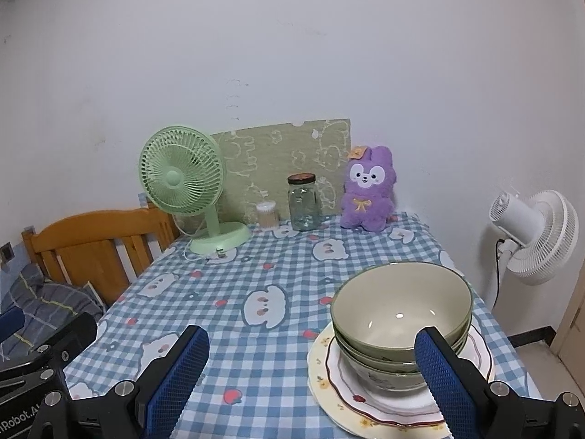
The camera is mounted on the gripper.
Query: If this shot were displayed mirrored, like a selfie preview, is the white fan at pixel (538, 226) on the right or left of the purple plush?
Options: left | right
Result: left
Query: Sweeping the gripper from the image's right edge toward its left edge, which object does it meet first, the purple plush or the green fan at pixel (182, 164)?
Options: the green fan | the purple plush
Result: the purple plush
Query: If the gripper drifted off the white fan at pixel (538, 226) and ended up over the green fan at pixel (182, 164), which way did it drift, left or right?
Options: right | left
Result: left
